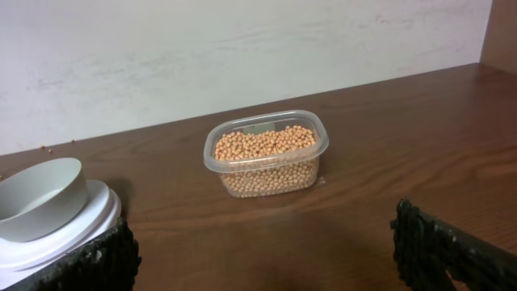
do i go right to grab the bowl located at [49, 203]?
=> no
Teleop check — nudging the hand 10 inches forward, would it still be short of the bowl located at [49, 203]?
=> no
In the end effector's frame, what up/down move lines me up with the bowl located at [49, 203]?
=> down 4.3 inches
